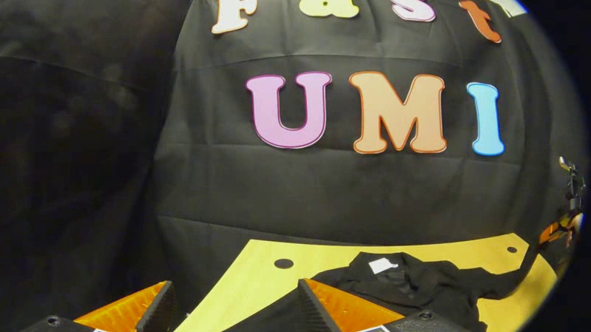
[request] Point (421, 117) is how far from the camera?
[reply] 66.3 centimetres
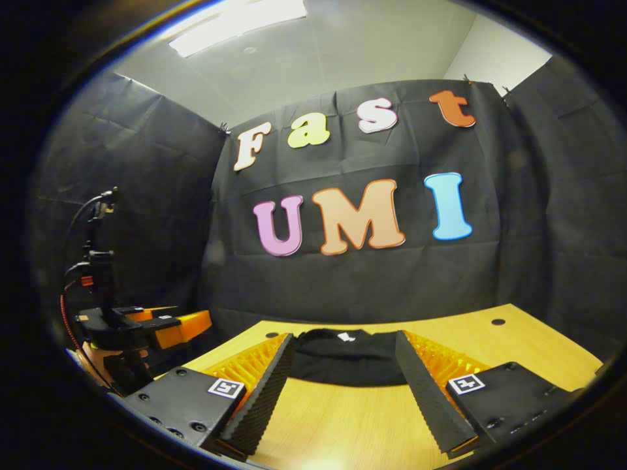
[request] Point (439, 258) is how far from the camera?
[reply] 70.6 centimetres
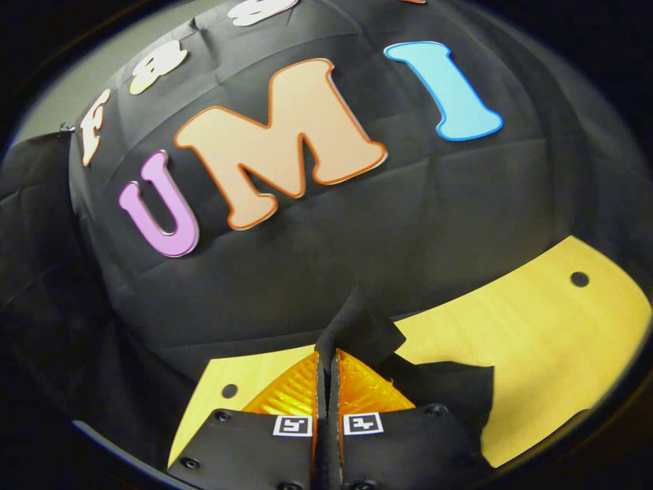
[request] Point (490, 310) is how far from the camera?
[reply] 35.1 centimetres
